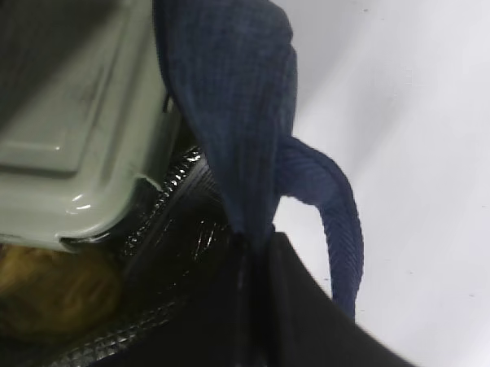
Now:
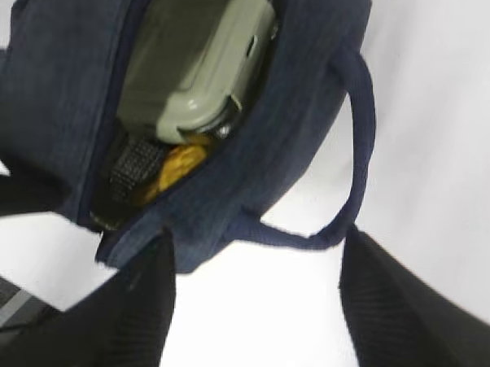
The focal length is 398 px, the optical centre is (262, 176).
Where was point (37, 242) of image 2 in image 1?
out of view
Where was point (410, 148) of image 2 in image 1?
[379, 226]
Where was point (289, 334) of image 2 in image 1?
out of view
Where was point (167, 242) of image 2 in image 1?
on the gripper
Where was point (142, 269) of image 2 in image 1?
on the gripper
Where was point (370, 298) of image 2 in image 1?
on the gripper
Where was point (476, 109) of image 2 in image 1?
[458, 183]
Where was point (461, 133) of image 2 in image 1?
[439, 210]
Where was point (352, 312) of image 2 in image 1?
on the gripper
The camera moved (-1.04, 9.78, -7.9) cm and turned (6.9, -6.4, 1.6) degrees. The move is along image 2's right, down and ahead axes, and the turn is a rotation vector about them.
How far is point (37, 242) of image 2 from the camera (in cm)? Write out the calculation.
In image 1: out of view, so can't triangulate
Depth ≈ 38.6 cm
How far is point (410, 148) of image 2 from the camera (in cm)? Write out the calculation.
In image 1: (379, 226)
Lens distortion: small
With the camera's turn undone = (379, 226) rotated by (-6.9, 6.4, -1.6) degrees = (435, 275)
Shift in y = 275 - 148 = 127 px
Pixels from centre = 275 - 176 = 99 px
Depth = (focal length · move down - pixels from centre · move ahead) / shift = (398 · 9.78 - 99 · (-7.9)) / 127 = (3892.44 - (-782.1)) / 127 = 4674.54 / 127 = 36.8 cm
